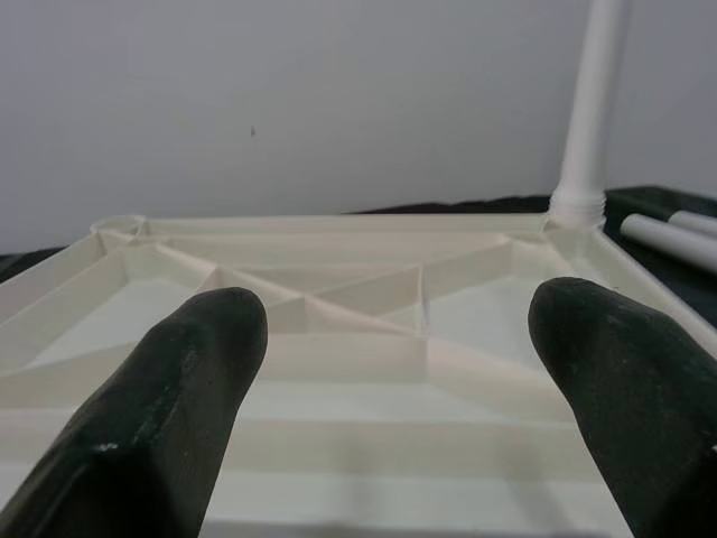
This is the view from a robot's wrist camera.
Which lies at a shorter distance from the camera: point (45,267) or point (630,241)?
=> Point (45,267) is in front.
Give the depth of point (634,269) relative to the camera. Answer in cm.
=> Maybe 33.6 centimeters.
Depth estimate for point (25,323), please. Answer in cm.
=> Point (25,323) sits about 31.8 centimeters away.
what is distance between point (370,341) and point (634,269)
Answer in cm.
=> Roughly 21.2 centimeters.
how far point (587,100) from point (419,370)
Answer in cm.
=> Straight line: 29.6 centimeters.
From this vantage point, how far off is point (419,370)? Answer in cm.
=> Approximately 27.1 centimeters.
